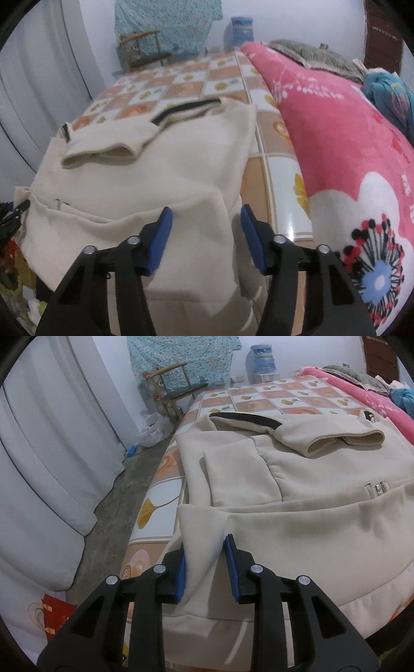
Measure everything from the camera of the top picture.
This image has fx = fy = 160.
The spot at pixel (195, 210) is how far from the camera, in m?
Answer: 0.128 metres
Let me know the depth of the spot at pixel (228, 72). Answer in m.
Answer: 0.397 metres
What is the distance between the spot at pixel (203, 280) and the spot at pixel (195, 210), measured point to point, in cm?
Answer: 5.7 centimetres
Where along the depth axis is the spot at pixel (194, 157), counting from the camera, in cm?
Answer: 18.0 centimetres
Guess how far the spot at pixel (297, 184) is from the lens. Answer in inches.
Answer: 5.9 inches
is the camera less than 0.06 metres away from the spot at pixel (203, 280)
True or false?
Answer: False
